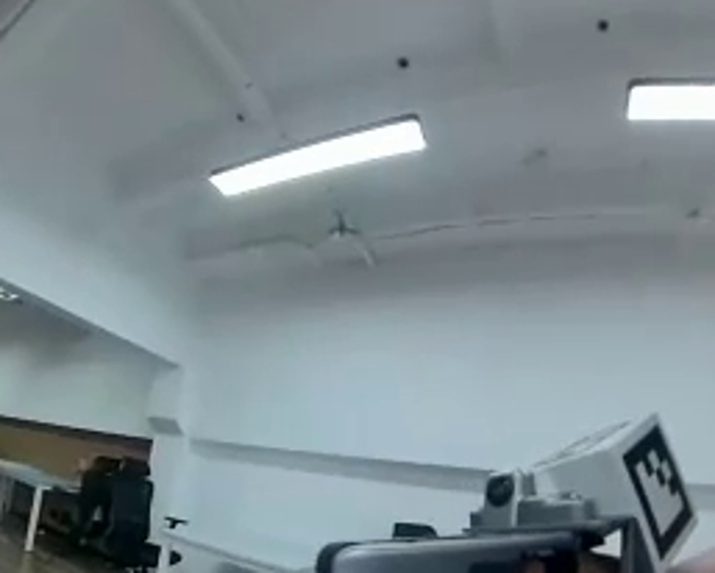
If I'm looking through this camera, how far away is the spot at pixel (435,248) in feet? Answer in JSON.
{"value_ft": 11.4}
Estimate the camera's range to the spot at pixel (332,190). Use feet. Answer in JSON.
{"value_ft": 9.8}
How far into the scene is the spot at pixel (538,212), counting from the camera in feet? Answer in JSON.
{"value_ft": 9.9}
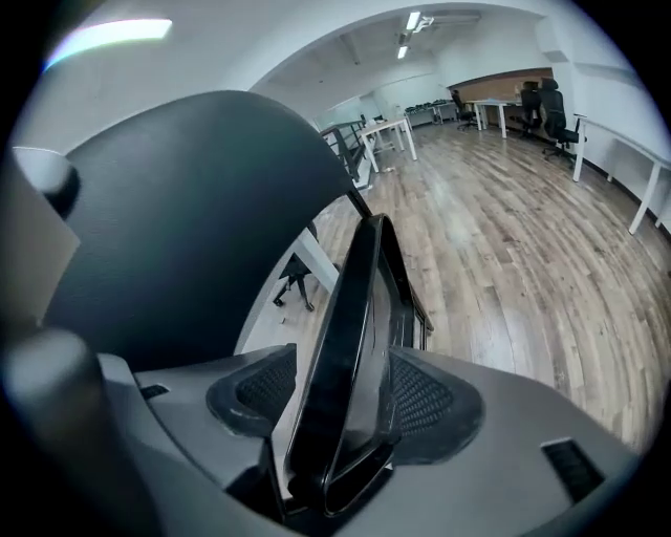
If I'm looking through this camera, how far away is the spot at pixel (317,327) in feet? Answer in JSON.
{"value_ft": 3.5}
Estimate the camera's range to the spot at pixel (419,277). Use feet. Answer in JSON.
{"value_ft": 3.1}
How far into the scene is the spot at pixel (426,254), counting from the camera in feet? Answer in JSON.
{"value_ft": 3.4}
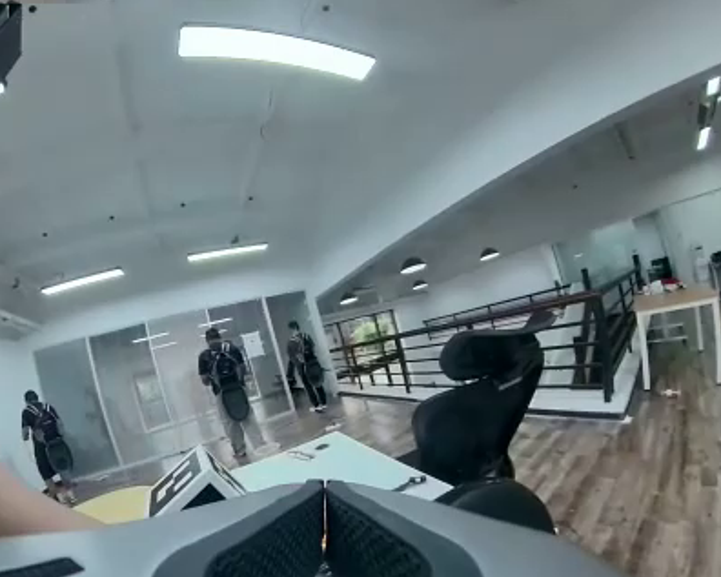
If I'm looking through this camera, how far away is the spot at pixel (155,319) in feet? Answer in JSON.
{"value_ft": 12.7}
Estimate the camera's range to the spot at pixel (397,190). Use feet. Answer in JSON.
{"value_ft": 11.2}
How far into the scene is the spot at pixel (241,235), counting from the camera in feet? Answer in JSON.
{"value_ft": 16.5}
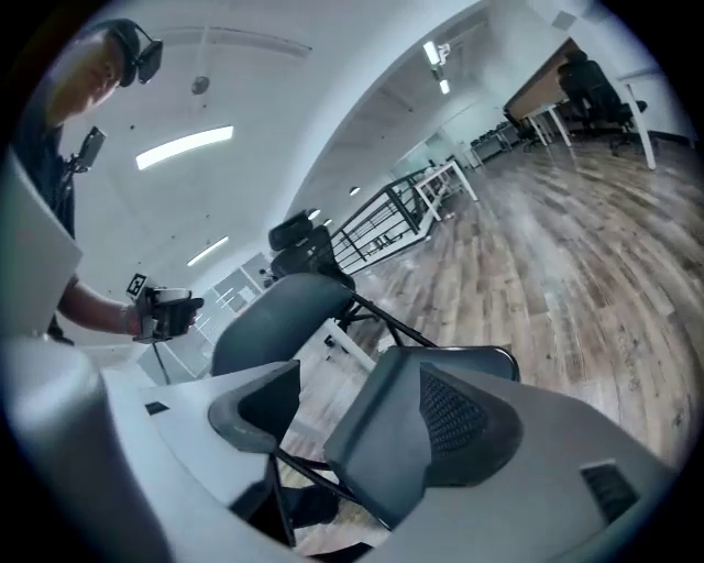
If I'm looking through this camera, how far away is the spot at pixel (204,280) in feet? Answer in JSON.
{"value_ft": 12.5}
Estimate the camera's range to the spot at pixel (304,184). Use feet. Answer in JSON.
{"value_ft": 9.7}
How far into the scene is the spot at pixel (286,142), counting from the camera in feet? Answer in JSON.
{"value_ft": 7.9}
